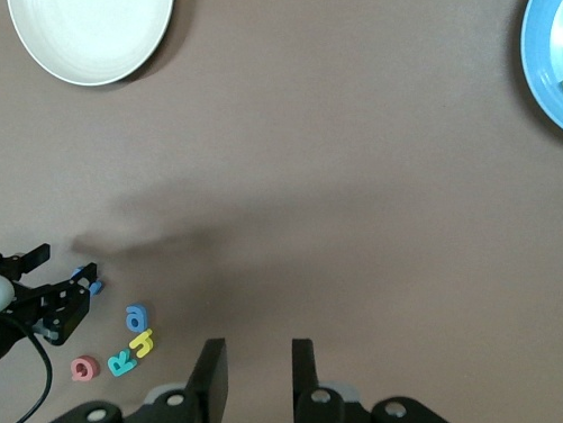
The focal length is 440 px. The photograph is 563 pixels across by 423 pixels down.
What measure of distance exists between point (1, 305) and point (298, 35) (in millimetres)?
354

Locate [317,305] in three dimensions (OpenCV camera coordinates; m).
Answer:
(0.039, 0.102, 0.474)

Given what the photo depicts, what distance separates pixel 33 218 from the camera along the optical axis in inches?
21.57

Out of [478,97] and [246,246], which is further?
[246,246]

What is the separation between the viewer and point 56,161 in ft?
1.716

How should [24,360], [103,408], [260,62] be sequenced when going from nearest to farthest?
[103,408] → [260,62] → [24,360]

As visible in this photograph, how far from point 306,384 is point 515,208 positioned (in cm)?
35.4

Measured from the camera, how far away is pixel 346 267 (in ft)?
1.500

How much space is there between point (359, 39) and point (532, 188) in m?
0.214

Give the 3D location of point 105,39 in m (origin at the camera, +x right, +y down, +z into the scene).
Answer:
(-0.194, -0.188, 0.473)

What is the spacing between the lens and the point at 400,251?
44.0 cm

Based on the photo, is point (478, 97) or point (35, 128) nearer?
point (478, 97)

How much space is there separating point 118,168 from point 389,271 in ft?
1.065

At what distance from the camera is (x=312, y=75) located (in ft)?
1.406

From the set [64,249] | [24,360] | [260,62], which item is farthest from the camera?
[24,360]

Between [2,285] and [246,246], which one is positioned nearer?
[2,285]

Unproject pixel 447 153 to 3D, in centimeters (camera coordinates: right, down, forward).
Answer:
(15.9, -5.5, 41.1)

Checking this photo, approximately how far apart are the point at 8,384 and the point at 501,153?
69.4cm

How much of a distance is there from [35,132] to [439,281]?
1.621ft

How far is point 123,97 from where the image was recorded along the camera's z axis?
19.10 inches

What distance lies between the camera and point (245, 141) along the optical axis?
0.459 m

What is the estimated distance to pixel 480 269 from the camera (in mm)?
423

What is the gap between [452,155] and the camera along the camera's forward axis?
41.0 cm
